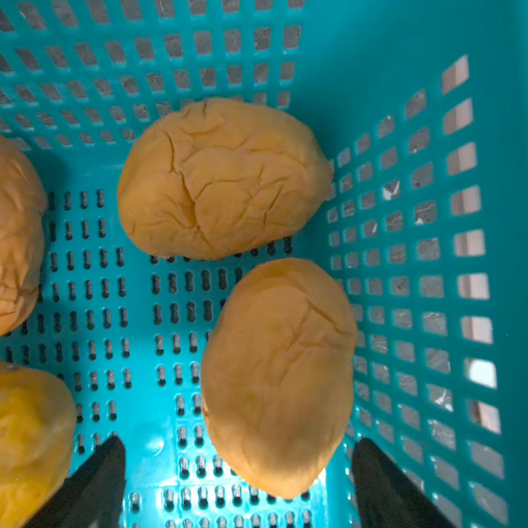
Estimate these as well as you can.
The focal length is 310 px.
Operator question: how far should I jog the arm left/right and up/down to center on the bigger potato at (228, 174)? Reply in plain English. The planar move that aligns the end effector with the bigger potato at (228, 174) is 0.7 cm left and 6.7 cm up.
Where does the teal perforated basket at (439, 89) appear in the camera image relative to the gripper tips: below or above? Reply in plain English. In the camera image, the teal perforated basket at (439, 89) is above the gripper tips.
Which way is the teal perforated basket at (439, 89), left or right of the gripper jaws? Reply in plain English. To line up with the teal perforated basket, the gripper must shift right.
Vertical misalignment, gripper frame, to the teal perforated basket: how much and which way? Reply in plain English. The vertical component of the teal perforated basket's offset from the gripper axis, in the wrist image, is 9.2 cm up.
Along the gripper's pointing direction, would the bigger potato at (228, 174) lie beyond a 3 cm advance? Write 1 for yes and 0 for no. 1
